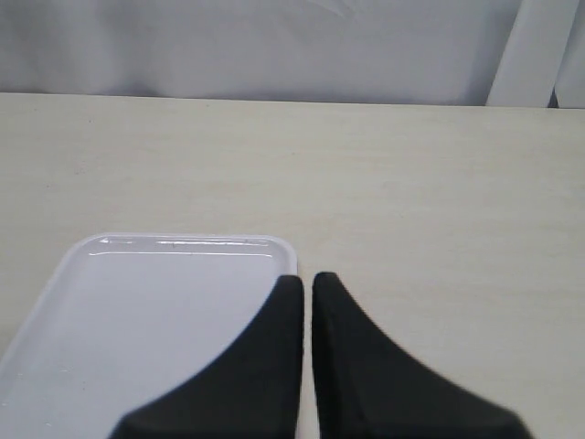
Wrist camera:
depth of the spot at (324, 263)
403 mm
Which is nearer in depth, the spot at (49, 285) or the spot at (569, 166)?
the spot at (49, 285)
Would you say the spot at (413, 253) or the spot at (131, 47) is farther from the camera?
the spot at (131, 47)
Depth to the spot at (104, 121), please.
642 mm
